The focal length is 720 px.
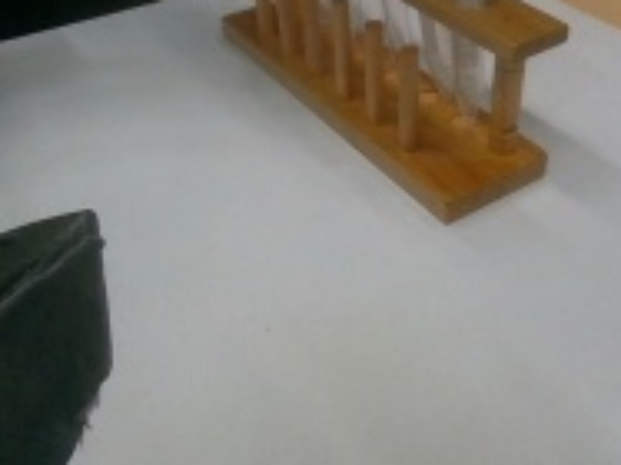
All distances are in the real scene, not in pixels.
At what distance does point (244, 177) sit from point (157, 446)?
156mm

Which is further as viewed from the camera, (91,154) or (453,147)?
(91,154)

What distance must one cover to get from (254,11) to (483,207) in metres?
0.235

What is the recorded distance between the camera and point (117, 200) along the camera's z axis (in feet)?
1.220

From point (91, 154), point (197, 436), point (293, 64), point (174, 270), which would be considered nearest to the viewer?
point (197, 436)

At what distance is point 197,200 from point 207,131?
62mm

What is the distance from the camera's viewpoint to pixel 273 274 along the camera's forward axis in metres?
0.327

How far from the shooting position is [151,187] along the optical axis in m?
0.379

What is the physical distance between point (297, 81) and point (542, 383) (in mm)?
231

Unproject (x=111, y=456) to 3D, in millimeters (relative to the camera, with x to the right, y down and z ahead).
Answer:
(-69, 78, 265)

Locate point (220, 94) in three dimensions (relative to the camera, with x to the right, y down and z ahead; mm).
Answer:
(-53, -84, 441)

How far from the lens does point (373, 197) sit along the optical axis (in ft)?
1.185

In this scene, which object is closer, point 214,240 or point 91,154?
point 214,240

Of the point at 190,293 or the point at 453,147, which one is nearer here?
the point at 190,293

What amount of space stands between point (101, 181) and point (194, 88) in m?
0.096

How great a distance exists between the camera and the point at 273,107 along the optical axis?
0.427 metres

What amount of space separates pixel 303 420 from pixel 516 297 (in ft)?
0.345

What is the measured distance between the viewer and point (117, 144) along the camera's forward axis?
41.0 cm

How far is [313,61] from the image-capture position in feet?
1.391

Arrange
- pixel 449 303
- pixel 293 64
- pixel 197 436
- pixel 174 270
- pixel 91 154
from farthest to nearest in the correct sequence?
pixel 293 64 > pixel 91 154 > pixel 174 270 > pixel 449 303 > pixel 197 436

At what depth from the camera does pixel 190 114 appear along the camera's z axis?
42.8 centimetres

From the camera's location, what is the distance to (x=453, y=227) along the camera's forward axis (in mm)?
341

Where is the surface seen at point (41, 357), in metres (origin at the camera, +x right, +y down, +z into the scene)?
(-0.026, 0.012, 0.075)
